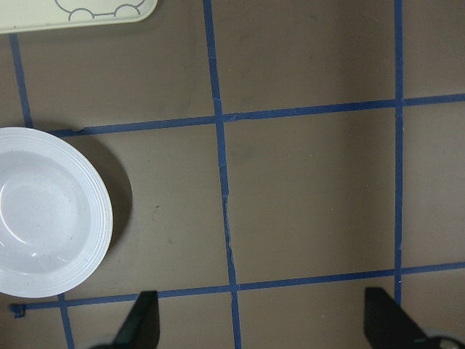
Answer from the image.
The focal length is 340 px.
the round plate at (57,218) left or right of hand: Left.
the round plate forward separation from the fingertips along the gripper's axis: 29cm.
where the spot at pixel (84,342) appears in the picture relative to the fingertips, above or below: Below.
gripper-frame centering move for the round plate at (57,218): Left: 25cm, then down: 3cm.
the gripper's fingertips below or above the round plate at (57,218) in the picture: Below.
